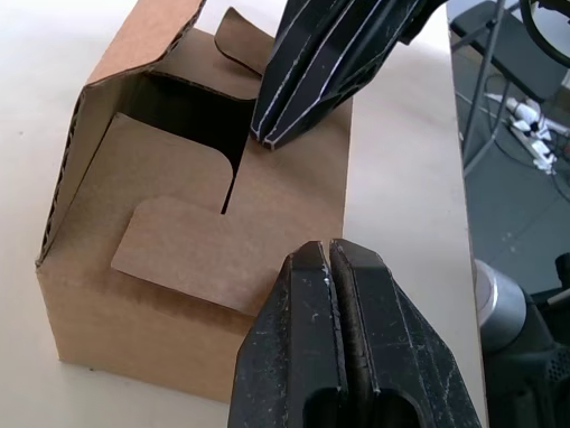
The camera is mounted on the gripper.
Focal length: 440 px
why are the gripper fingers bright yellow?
they aren't, they're black
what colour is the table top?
white or off-white
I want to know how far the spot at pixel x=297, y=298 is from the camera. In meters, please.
0.071m
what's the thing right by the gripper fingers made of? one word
cardboard
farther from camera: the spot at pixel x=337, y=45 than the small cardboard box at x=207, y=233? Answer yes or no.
Yes
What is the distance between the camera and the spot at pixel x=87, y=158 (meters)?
0.100m
